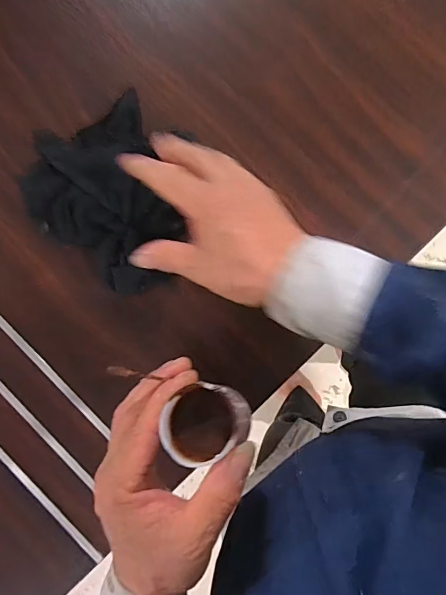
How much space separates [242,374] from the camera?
0.426 meters

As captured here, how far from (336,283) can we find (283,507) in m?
0.171

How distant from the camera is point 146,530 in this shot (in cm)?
24.8

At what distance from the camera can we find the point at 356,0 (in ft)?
1.313

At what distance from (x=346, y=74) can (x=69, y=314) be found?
36.3cm

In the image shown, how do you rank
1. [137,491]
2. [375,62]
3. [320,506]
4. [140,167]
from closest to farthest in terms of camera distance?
[137,491]
[320,506]
[140,167]
[375,62]

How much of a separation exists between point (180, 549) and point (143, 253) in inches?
7.98

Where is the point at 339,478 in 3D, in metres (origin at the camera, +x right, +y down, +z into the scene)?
(0.080, 0.124, 0.287)

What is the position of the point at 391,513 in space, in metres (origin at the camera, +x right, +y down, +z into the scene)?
(0.099, 0.127, 0.248)

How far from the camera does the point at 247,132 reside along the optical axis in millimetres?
411

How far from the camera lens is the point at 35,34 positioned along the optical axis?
0.432 meters

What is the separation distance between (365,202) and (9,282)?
14.69 inches

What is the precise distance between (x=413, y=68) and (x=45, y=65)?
0.362 m

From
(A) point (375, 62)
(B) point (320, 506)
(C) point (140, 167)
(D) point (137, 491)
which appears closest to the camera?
(D) point (137, 491)

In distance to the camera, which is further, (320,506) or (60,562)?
(60,562)

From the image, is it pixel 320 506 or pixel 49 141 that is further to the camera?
pixel 49 141

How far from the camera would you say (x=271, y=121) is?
0.409 metres

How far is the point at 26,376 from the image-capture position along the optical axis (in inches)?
17.37

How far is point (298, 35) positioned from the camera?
0.404 meters

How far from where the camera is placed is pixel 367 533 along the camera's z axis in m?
0.244

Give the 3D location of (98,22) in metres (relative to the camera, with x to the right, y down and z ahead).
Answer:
(-0.126, -0.278, 0.424)

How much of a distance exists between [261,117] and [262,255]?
19.8 cm

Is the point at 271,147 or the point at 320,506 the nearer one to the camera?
the point at 320,506
